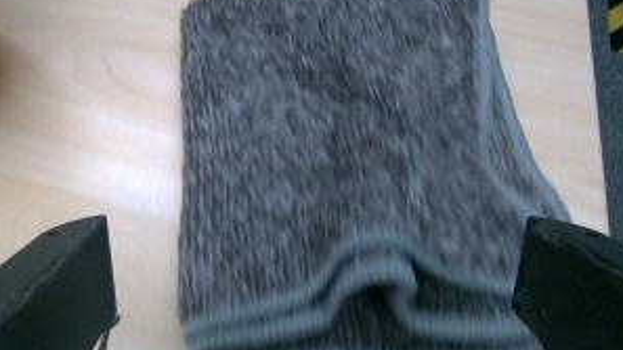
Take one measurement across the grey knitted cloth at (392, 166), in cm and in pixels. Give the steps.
Actual size ~ 12.6 cm
Opposite edges: (185, 164), (537, 169)
Apparent size = sqrt((537 - 185)**2 + (169 - 164)**2) = 352 px
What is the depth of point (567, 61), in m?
0.21
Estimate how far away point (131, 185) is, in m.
0.17
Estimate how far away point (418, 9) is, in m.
0.18
